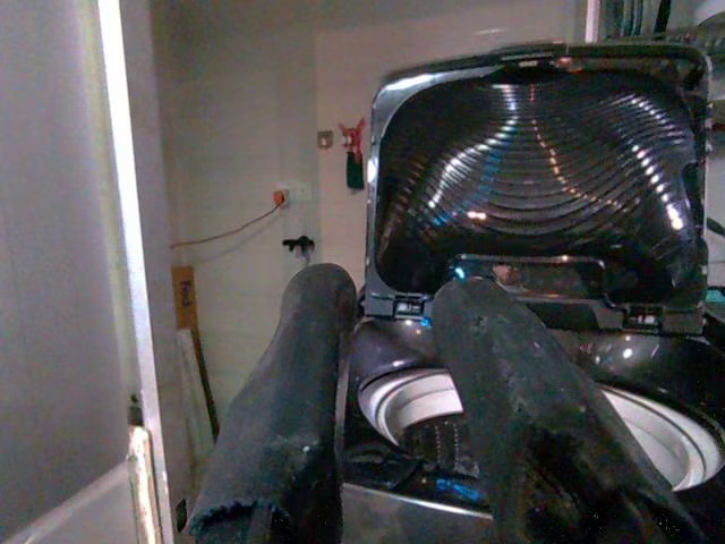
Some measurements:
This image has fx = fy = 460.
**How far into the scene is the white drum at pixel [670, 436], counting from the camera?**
56.8 centimeters

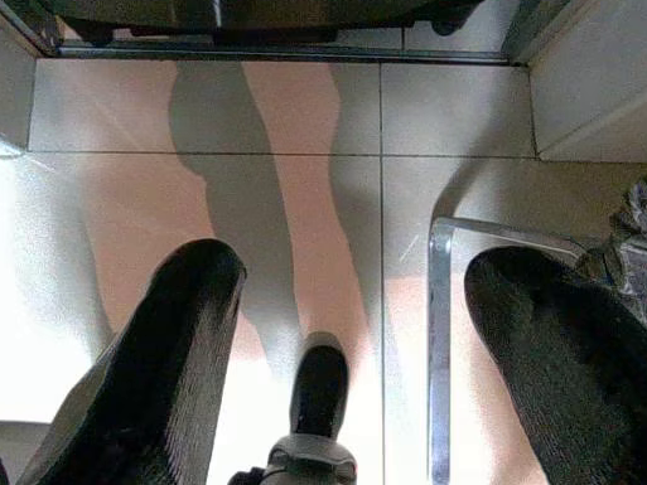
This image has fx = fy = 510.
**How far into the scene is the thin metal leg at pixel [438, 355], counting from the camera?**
67.8 centimeters

